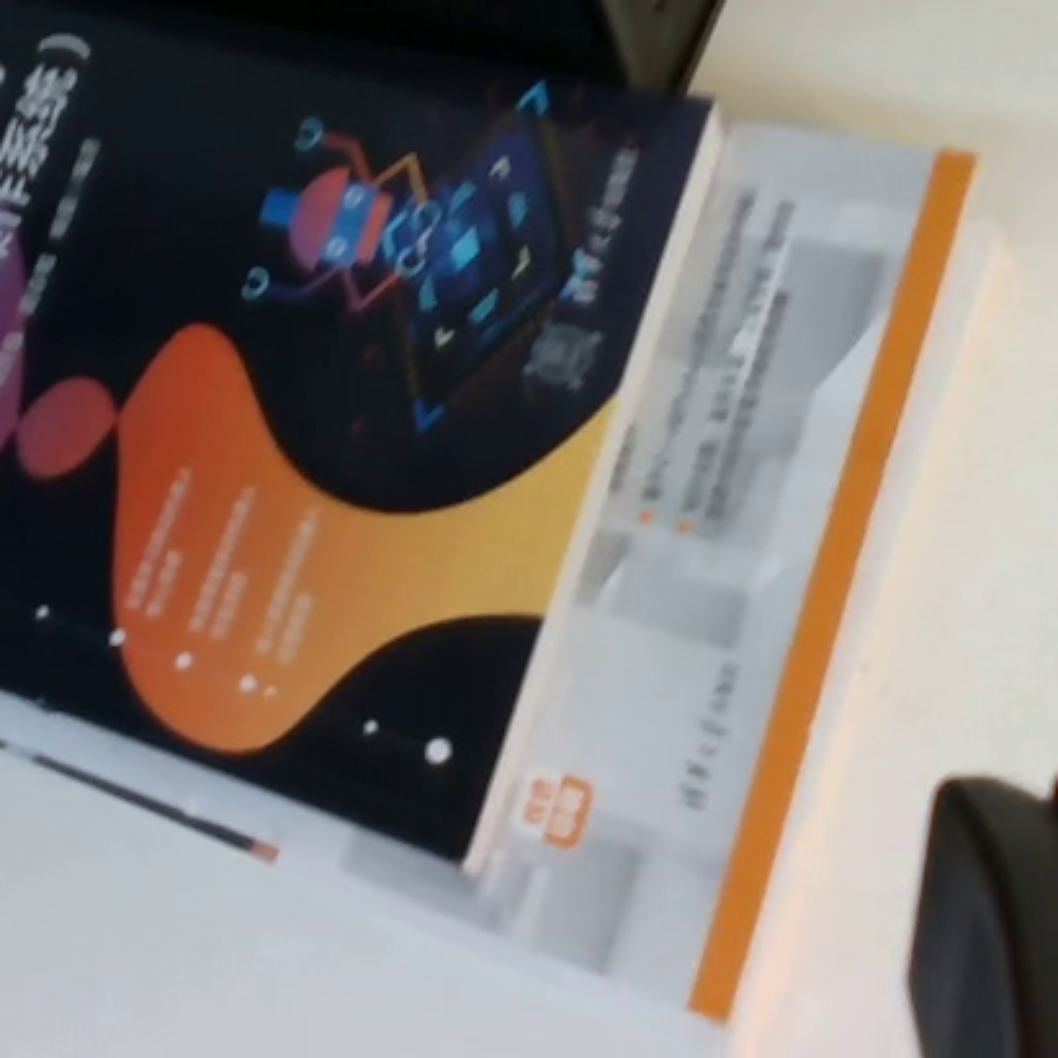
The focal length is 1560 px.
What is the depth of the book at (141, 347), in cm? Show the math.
Real size ≈ 16.6 cm
Endpoints: (27, 696), (245, 31)
Apparent size = √((245 - 27)² + (696 - 31)²) = 700 px
Distance from the camera = focal length · real size / apparent size = 1560 · 16.6 / 700 = 37.0 cm
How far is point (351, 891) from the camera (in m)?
0.35
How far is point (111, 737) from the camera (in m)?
0.35
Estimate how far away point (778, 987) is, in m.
0.32
